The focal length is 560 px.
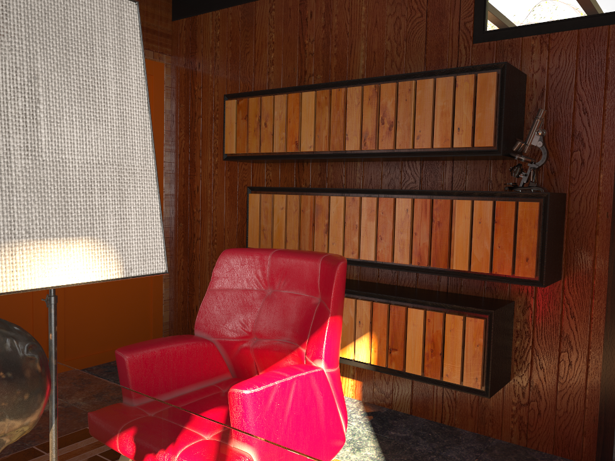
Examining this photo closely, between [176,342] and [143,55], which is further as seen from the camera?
[176,342]

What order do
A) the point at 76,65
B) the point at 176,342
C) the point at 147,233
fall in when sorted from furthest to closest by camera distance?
1. the point at 176,342
2. the point at 147,233
3. the point at 76,65

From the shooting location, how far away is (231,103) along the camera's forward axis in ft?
10.7

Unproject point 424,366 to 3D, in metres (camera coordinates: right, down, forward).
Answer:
(0.55, 0.63, 2.60)

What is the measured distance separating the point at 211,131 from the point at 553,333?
96.9 inches

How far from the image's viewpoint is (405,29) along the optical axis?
2935mm

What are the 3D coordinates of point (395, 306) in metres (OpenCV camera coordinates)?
(0.42, 0.37, 2.68)

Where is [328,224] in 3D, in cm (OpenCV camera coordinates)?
(11, -3, 291)

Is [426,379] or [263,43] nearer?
[426,379]

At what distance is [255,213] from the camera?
319 cm

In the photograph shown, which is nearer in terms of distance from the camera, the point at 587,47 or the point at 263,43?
the point at 587,47

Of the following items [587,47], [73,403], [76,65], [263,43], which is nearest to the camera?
[76,65]

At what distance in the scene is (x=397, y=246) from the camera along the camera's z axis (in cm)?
266

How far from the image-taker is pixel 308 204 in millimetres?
2960

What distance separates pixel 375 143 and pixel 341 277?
1055 millimetres

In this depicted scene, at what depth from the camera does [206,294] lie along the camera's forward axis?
2.11 metres

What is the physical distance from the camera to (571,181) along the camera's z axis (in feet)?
8.17

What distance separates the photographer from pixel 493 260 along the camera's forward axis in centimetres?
239

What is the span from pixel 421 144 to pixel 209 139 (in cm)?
175

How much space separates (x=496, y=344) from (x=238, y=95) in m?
1.95

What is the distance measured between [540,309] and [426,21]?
153cm

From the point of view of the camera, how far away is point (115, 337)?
150 inches

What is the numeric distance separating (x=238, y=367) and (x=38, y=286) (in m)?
1.74
